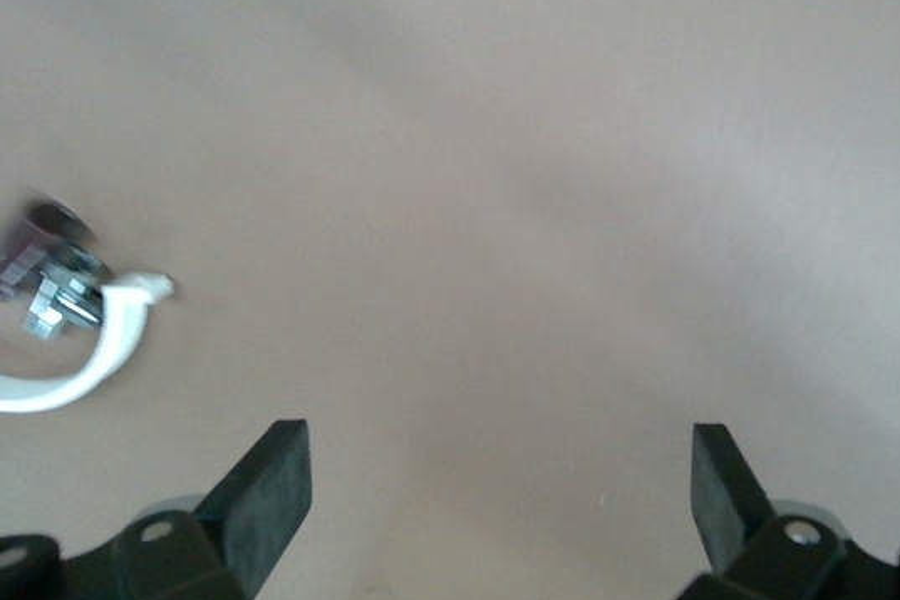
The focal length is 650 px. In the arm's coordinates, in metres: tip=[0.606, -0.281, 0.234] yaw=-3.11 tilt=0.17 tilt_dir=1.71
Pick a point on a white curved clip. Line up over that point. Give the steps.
White curved clip: at (128, 294)
Spot straight below the gripper: (516, 214)
Error right in the image ~ -0.234 m
Error up in the image ~ -0.038 m
Image right, in the arm's axes = (cos(yaw), sin(yaw)) = (cos(-3.11), sin(-3.11)) = (-1.000, -0.032)
Image up, in the arm's axes = (-sin(yaw), cos(yaw)) = (0.032, -1.000)
Move = error right * image right + error up * image up = -0.234 * (-1.000, -0.032) + (-0.038) * (0.032, -1.000) = (0.233, 0.045) m
Goal = tip + move = (0.606, -0.281) + (0.233, 0.045) = (0.839, -0.236) m
Distance to move = sqrt(0.233**2 + 0.045**2) = 0.237 m
Already lined up (within 0.02 m)? 0.237 >= 0.02, so no
